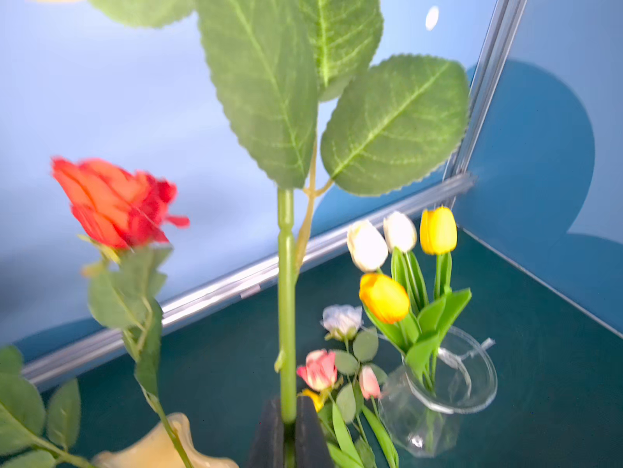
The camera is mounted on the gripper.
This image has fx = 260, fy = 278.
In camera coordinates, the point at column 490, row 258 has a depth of sixty-one centimetres.
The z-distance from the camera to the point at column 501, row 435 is thirty-eight centimetres.
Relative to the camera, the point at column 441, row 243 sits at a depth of twenty-seven centimetres.
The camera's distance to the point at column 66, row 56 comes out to twenty-seven centimetres.
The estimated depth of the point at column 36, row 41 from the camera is twenty-five centimetres.
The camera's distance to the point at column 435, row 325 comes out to twenty-six centimetres.
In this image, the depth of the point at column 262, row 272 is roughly fifty-four centimetres.
